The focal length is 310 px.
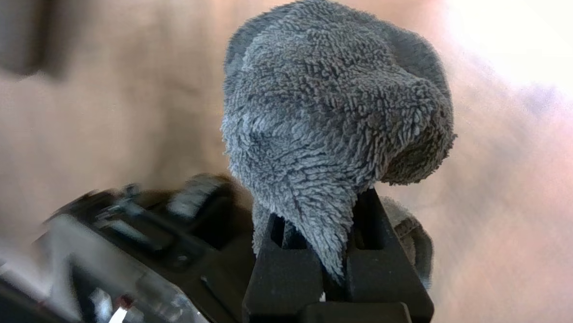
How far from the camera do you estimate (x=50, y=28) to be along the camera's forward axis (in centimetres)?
64.4

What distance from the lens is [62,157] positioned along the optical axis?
2.776 feet

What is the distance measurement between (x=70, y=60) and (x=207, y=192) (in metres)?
0.424

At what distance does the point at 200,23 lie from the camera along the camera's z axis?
0.487m

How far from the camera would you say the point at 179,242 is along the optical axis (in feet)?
1.545

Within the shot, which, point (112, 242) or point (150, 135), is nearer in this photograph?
point (112, 242)

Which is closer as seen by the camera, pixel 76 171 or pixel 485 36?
pixel 485 36

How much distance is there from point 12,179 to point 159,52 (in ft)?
2.867

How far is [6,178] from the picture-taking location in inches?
41.67

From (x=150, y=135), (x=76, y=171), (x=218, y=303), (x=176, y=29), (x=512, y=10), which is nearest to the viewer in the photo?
(x=512, y=10)

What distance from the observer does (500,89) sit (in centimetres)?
35.2

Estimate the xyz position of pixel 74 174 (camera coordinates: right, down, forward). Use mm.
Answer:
(-575, 36, 859)

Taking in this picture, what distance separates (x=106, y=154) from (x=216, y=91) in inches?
15.66

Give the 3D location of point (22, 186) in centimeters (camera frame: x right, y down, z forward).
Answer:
(-86.2, 8.2, 103.4)

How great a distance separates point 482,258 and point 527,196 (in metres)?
0.117

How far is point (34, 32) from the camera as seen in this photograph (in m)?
0.638

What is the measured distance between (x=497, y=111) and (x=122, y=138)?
2.305 ft

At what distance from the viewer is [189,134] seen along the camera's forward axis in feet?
2.001

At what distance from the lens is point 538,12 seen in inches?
12.23

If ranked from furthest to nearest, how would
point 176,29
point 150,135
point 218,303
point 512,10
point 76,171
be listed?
point 76,171
point 150,135
point 176,29
point 218,303
point 512,10

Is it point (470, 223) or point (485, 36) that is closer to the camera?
point (485, 36)

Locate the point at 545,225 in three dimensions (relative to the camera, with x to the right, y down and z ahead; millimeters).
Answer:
(336, 83, 392)

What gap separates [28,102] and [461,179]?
983mm
